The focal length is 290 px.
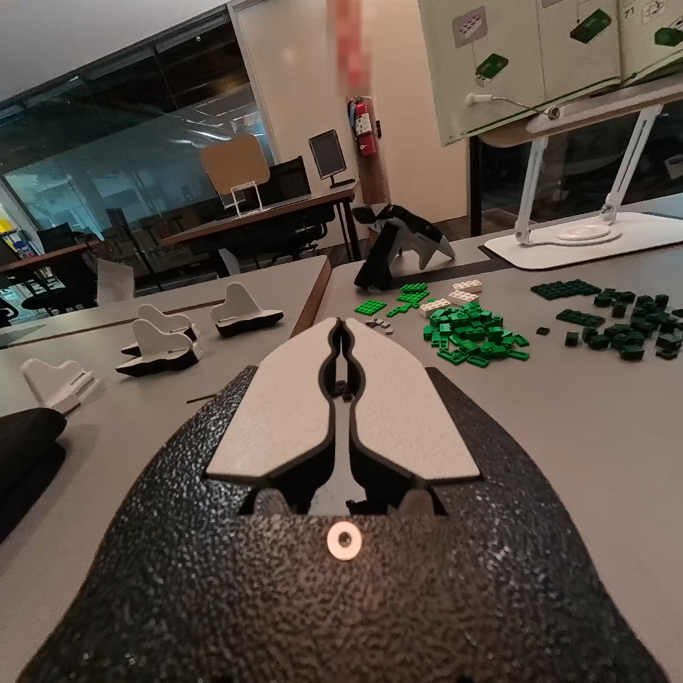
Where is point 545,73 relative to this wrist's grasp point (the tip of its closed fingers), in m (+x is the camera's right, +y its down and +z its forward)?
(0.215, -0.274, 0.158)

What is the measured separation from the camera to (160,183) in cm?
374.7

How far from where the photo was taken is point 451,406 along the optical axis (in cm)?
8.2

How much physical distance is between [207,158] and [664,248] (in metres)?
1.887

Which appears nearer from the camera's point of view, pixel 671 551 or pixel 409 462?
pixel 409 462

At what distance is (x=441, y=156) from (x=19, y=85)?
480.8cm

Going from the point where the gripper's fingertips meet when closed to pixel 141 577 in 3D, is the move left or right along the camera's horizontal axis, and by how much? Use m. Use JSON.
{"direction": "left", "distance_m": 0.033}

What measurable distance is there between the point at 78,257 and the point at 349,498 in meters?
3.637

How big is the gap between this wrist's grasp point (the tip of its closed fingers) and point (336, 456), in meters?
0.109

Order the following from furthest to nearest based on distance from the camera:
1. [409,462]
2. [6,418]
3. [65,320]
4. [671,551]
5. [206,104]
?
1. [206,104]
2. [65,320]
3. [6,418]
4. [671,551]
5. [409,462]

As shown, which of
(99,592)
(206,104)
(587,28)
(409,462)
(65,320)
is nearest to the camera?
(99,592)

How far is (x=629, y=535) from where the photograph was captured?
0.130 meters

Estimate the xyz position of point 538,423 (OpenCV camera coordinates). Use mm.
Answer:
(130, 54, 188)

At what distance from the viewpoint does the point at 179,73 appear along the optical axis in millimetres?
3133

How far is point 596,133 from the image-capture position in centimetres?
232.8

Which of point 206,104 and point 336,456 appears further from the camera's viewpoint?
point 206,104

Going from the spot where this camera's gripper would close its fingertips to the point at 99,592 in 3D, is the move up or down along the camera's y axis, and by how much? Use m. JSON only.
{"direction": "down", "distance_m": 0.050}

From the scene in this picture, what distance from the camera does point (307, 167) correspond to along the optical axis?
3453 mm

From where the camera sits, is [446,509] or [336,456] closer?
[446,509]

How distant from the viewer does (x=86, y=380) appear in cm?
31.5

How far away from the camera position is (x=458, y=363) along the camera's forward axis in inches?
10.00

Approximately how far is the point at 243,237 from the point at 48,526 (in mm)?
1808

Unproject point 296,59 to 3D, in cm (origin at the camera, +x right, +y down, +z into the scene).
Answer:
(-45.8, -289.8, 294.2)

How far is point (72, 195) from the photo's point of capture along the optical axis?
12.825 feet

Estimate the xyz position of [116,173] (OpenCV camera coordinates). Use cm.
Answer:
(-292.9, -218.5, 372.4)

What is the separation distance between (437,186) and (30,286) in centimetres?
477.3

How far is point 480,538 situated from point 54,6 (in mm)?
5219
